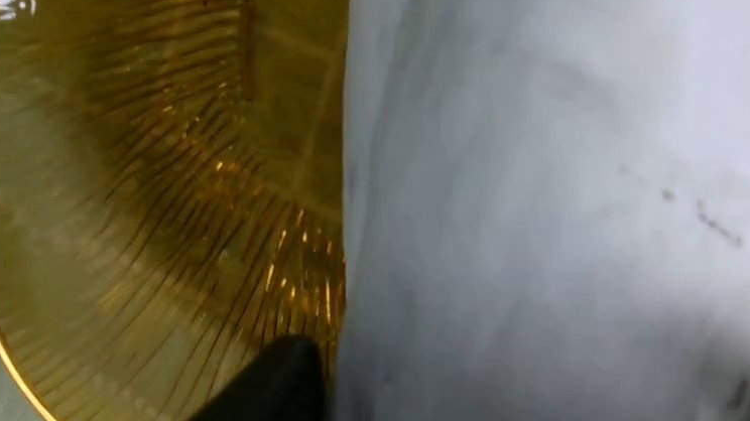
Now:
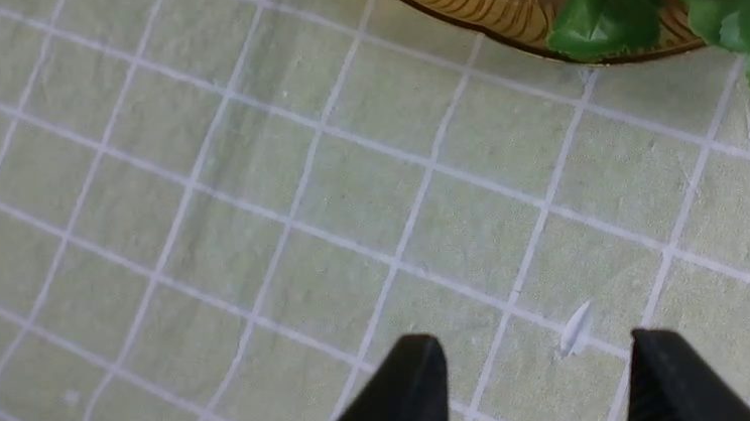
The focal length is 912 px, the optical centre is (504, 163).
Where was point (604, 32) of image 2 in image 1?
out of view
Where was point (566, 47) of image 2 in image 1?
out of view
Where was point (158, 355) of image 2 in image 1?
out of view
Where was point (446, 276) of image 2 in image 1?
out of view
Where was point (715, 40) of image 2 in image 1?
out of view
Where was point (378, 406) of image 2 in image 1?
on the gripper
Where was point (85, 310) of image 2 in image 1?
out of view
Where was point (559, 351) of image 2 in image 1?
out of view
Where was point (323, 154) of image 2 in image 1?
out of view
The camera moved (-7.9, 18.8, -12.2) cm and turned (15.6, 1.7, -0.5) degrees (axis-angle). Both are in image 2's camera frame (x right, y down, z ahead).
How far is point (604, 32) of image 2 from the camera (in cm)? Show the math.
Match in image 1: out of view, so can't triangulate
Depth: about 30.6 cm
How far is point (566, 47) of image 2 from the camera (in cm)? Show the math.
Match in image 1: out of view, so can't triangulate
Depth: about 30.8 cm
